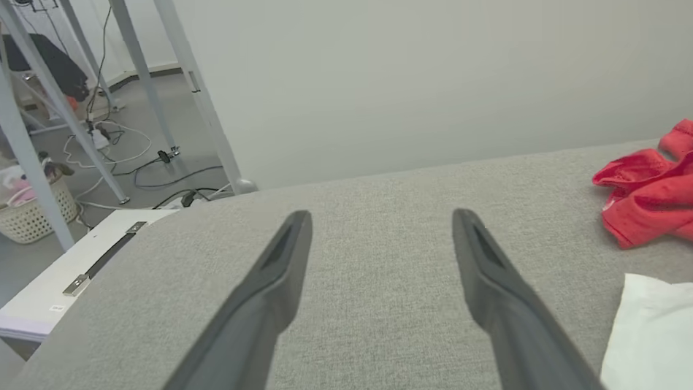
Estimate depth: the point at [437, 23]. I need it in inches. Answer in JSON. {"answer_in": 20.4}
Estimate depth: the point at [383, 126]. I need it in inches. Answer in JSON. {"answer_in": 24.5}
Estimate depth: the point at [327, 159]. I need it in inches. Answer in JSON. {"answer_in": 26.5}
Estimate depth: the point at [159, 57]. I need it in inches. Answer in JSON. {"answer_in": 108.7}
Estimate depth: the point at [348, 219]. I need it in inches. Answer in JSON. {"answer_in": 13.5}
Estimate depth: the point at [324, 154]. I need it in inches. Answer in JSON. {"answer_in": 26.3}
